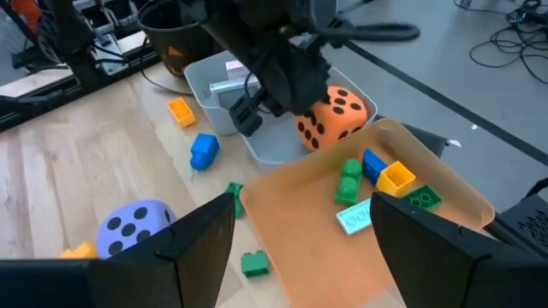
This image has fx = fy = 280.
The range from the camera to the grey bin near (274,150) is 48 cm.
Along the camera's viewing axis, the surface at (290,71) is 28 cm out.
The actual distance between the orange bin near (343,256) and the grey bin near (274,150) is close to 20 cm.
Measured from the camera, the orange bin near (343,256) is 36 cm away.
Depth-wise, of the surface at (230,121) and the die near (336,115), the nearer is the die near (336,115).
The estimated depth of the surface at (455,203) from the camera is 35 cm.
